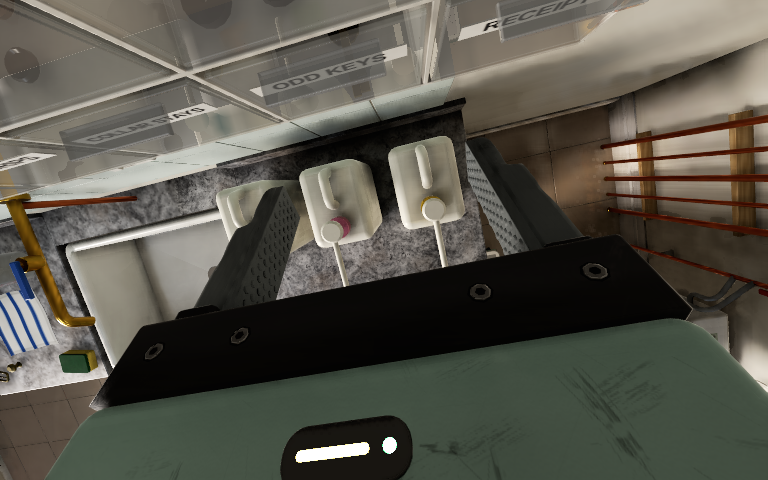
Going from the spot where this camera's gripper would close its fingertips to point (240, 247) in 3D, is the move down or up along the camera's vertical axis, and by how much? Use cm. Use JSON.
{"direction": "down", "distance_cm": 3.1}

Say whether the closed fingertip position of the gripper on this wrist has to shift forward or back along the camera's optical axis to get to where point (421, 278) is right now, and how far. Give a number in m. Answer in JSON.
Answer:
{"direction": "back", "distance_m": 0.084}

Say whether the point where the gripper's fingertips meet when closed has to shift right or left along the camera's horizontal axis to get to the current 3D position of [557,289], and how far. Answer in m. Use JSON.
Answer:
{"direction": "right", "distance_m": 0.035}

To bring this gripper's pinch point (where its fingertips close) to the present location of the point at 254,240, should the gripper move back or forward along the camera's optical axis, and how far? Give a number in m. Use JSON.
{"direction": "back", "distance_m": 0.032}

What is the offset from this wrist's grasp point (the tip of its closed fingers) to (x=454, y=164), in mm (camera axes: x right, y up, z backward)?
(141, 119, -456)

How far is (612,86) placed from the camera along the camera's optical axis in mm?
1077

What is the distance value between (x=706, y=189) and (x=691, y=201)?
0.075 metres

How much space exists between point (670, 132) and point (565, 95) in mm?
468

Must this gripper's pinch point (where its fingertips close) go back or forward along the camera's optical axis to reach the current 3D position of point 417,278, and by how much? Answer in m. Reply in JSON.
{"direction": "back", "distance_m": 0.084}

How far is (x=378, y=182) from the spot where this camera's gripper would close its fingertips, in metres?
0.698

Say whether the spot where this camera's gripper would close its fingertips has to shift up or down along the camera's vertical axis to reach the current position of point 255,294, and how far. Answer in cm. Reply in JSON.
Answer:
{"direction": "down", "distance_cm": 4.6}

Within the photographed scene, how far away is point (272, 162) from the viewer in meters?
0.851

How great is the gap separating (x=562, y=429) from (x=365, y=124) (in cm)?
76.0

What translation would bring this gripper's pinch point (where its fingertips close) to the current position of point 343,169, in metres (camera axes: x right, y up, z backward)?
(-0.077, 0.112, -0.470)

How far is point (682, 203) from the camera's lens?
4.038 ft

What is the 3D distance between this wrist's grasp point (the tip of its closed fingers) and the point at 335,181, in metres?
0.493

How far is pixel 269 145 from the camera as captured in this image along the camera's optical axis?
2.369 feet

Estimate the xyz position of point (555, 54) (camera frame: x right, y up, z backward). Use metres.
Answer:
(0.301, 0.326, -0.547)

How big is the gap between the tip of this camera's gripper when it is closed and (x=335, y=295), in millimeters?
91

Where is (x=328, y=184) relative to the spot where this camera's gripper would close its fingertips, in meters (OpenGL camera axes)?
(-0.101, 0.077, -0.438)
